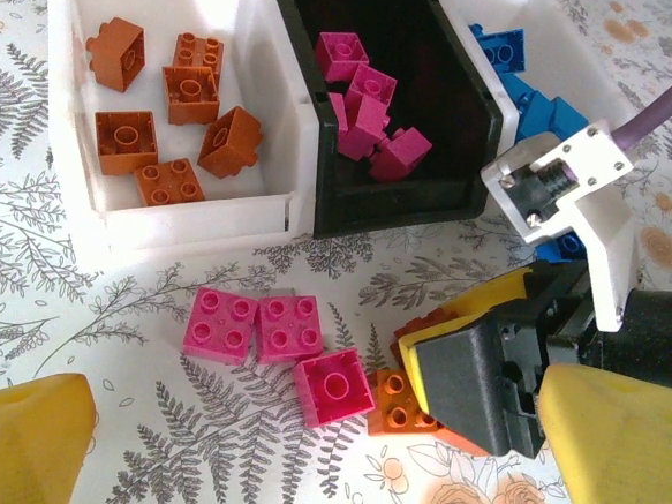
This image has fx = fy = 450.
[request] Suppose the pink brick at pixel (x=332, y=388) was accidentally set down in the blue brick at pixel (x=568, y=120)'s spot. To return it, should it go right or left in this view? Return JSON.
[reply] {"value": "left"}
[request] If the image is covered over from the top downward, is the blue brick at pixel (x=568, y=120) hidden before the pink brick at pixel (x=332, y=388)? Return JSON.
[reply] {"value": "yes"}
